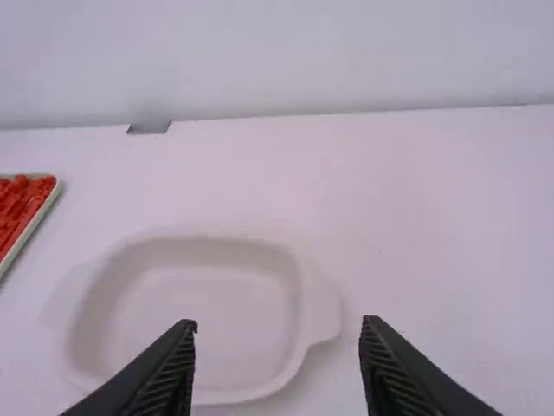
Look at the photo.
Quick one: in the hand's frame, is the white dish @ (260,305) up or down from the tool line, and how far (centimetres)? 13.5cm down
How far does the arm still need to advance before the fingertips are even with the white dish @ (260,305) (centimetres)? 16.7cm
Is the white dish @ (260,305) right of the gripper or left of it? left
